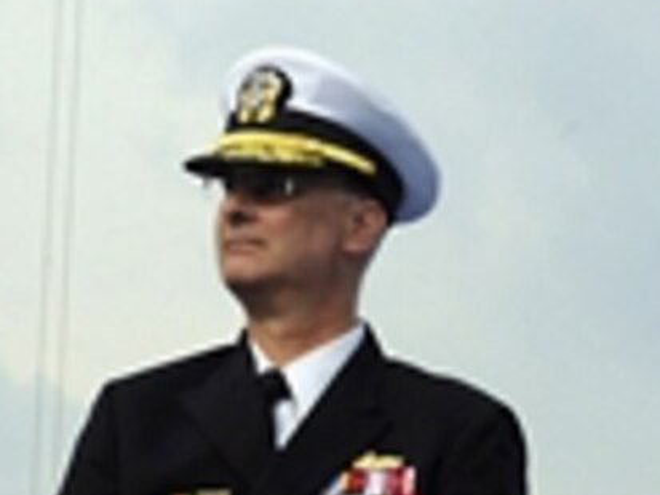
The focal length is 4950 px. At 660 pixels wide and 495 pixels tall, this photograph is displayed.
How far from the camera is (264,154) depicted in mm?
8897

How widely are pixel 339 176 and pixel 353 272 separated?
176mm

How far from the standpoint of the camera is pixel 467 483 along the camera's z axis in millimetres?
8710

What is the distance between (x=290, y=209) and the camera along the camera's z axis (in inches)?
349

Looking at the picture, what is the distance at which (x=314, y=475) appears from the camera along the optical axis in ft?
28.7

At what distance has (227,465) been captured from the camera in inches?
346

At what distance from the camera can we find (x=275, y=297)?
885 centimetres

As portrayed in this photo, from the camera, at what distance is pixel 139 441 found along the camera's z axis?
350 inches

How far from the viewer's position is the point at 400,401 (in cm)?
886

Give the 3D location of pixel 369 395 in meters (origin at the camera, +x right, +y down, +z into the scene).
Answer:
(0.07, 0.26, 8.86)

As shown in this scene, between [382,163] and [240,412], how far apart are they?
0.54 m

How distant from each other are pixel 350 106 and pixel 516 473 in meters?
0.74

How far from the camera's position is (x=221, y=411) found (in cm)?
884

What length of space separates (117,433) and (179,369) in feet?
0.54

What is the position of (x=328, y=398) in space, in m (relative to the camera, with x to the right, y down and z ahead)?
(0.00, 0.27, 8.85)

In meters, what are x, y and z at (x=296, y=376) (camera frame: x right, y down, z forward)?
(-0.06, 0.23, 8.87)
